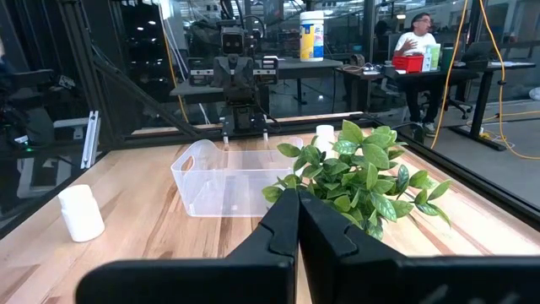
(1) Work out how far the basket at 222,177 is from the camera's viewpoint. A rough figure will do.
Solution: approximately 41 cm
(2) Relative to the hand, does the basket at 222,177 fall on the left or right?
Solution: left
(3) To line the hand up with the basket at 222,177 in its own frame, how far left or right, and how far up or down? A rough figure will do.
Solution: 9 cm left / 12 cm down
